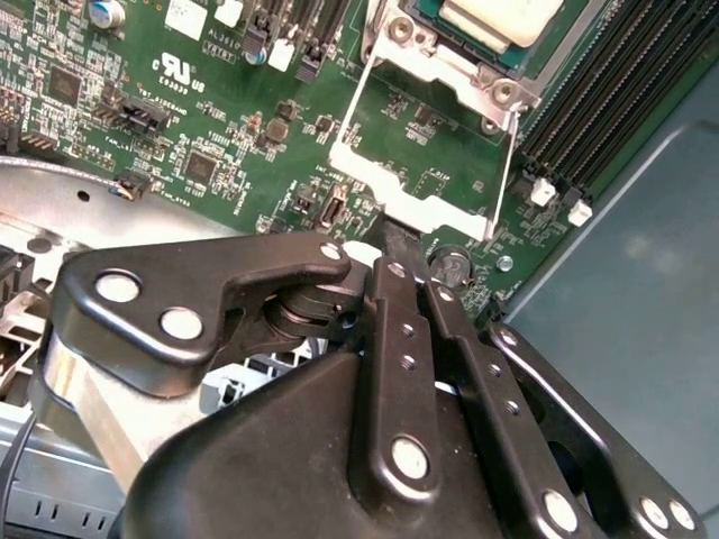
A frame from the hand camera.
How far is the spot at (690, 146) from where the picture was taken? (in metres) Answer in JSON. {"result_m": 0.169}
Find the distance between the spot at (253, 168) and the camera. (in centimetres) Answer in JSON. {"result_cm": 19.2}
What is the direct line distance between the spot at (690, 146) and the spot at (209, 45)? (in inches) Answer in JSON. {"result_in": 7.4}
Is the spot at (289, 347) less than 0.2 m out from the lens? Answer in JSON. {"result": true}
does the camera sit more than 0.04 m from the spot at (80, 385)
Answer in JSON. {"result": true}
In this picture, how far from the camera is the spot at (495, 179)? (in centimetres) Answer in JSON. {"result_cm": 19.6}
